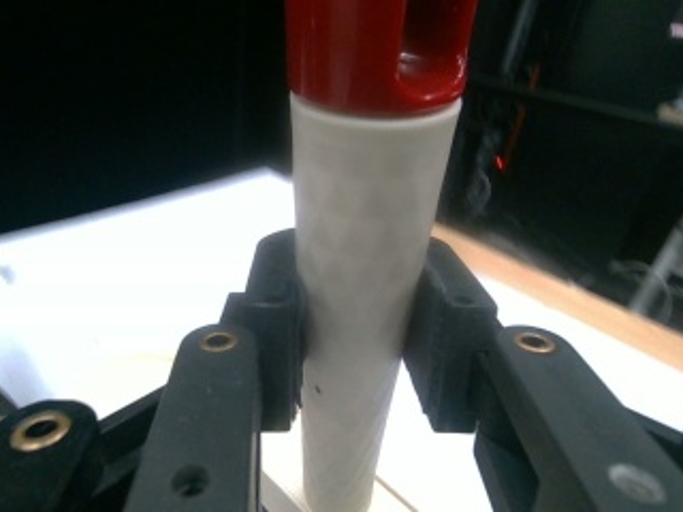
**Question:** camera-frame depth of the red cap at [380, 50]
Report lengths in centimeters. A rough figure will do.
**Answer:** 6

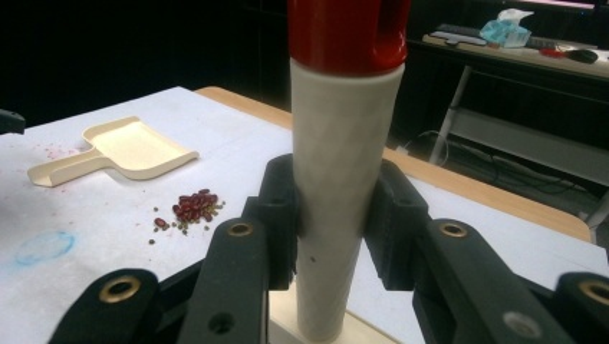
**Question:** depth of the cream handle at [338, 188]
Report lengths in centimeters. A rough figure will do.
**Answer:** 8

